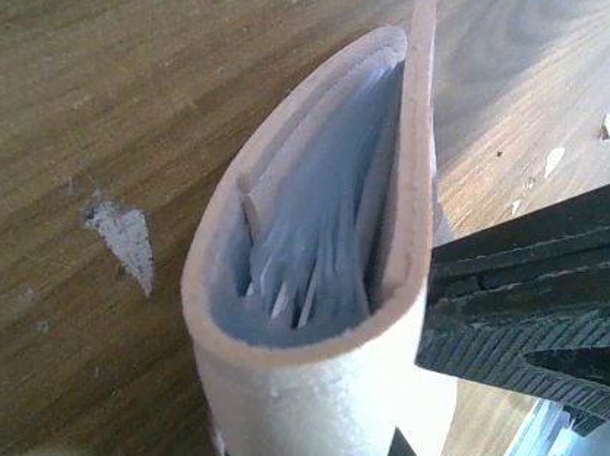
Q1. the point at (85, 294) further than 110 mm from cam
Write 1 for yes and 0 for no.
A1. 0

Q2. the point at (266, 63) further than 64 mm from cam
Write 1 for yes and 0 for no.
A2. 1

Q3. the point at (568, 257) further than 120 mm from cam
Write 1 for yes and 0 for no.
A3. 0

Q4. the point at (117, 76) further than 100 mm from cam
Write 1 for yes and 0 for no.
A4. 0

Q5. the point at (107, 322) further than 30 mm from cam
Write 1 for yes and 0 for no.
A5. 1

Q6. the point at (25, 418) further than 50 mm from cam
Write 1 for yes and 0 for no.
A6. 1

